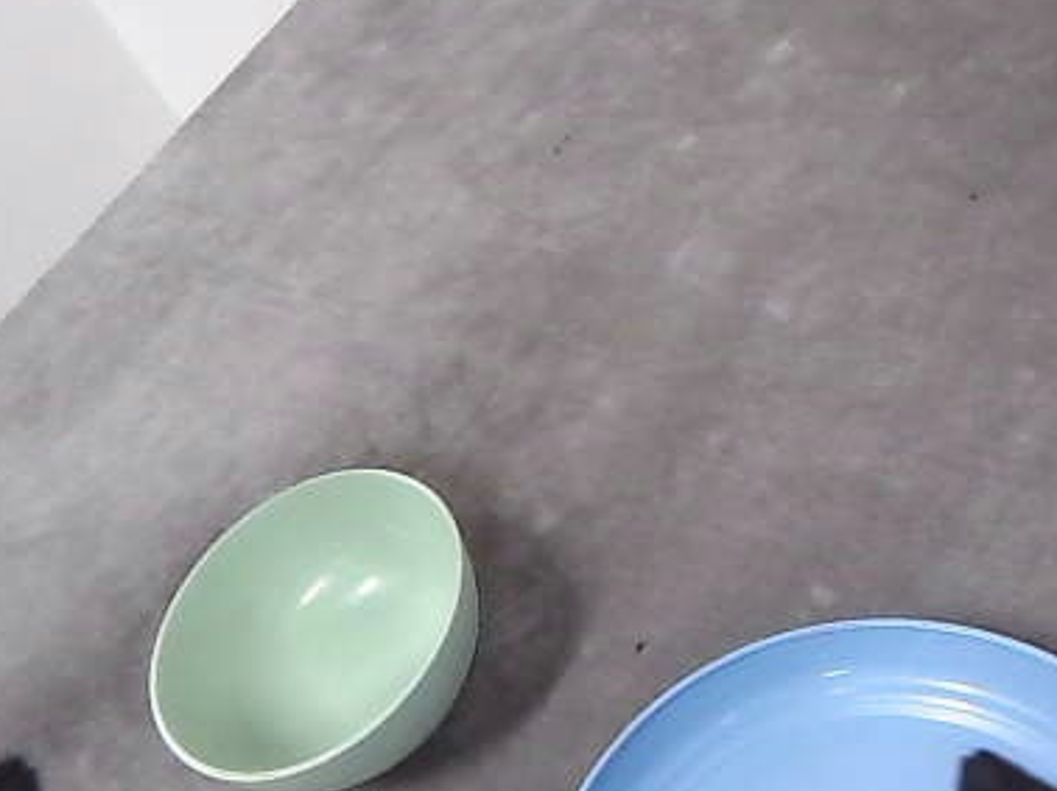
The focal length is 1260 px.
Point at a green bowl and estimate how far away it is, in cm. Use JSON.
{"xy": [317, 638], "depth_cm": 53.6}
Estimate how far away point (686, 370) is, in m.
0.541
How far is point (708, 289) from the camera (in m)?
0.564
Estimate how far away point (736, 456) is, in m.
0.500
